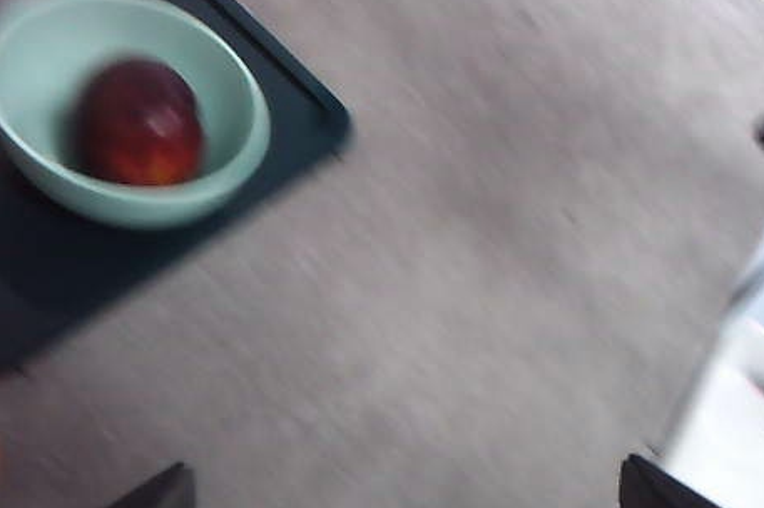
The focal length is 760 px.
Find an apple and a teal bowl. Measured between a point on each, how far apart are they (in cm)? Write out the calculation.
Apple: at (139, 131), depth ≈ 34.3 cm
Teal bowl: at (50, 37), depth ≈ 36.5 cm
Difference in the image plane ≈ 7.0 cm
Depth difference = 36.5 - 34.3 = 2.2 cm
Distance = √(difference in the image plane² + depth difference²) = √(7.0² + 2.2²) = 7.3 cm
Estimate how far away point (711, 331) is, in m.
0.52
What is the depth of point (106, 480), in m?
0.32
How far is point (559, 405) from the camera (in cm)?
43.2
